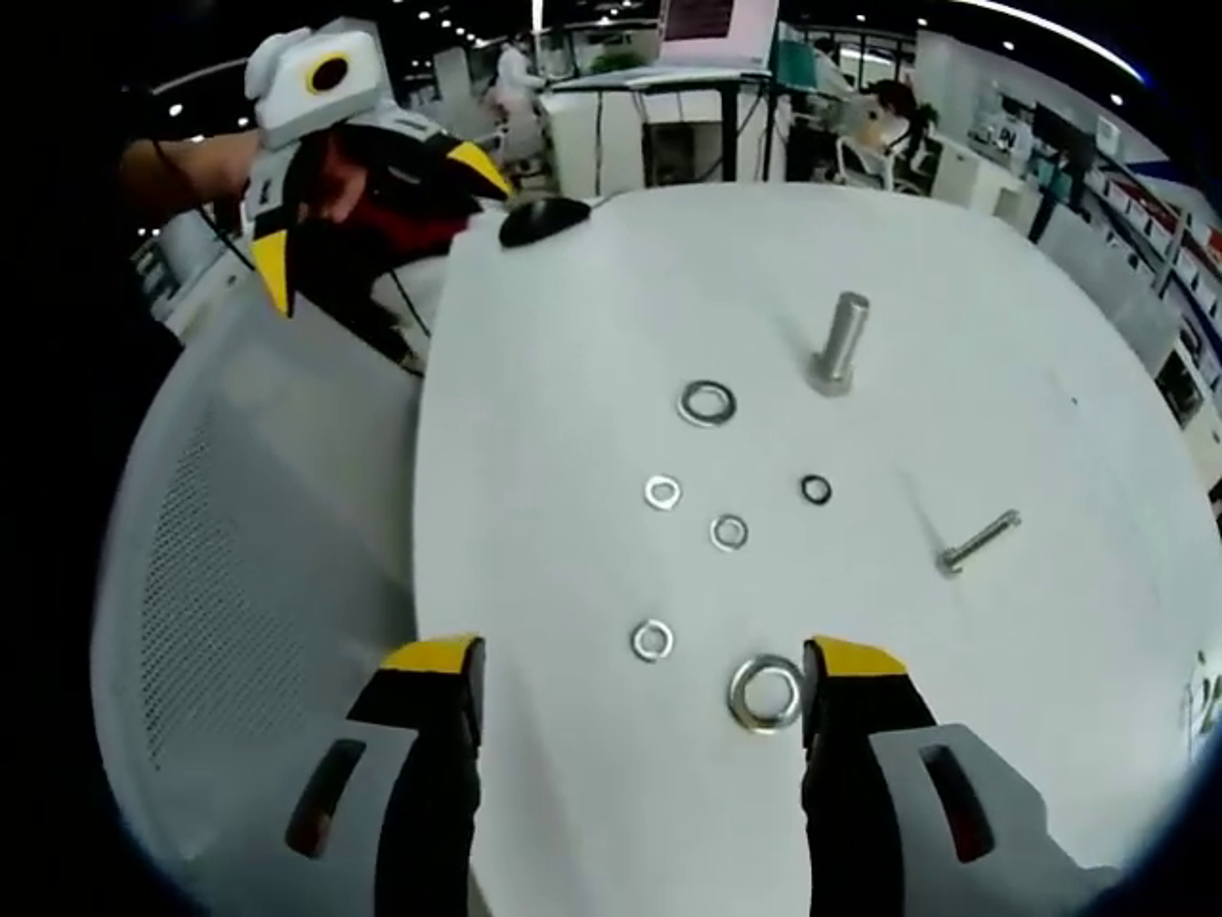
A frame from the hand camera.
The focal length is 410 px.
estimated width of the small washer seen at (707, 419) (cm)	3.3
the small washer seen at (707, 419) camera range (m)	0.226
